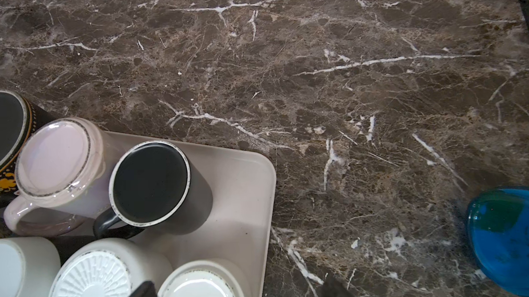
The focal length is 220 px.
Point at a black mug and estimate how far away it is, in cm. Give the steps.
Location: (161, 195)
Opposite edges: (147, 141), (154, 226)
Size in pixels = √((154 - 147)² + (226 - 141)²) = 85 px
Actual size ≈ 7.9 cm
Depth = focal length · actual size / size in pixels = 220 · 7.9 / 85 = 20.4 cm
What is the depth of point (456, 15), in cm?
36.5
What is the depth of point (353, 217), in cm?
27.6
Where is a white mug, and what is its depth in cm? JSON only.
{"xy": [68, 156], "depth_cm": 20.2}
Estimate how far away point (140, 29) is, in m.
0.419
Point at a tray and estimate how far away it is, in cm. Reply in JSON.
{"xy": [238, 173], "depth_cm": 30.2}
